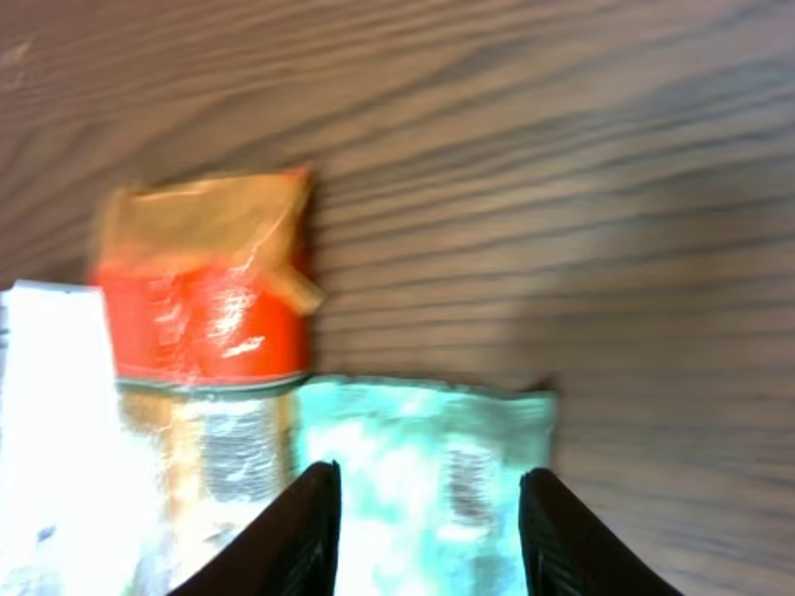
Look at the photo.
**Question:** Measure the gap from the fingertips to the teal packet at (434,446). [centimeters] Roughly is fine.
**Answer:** It measures 8 centimeters.

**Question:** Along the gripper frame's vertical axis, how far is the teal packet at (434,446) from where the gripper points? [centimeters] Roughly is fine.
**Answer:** Move 4 centimeters down.

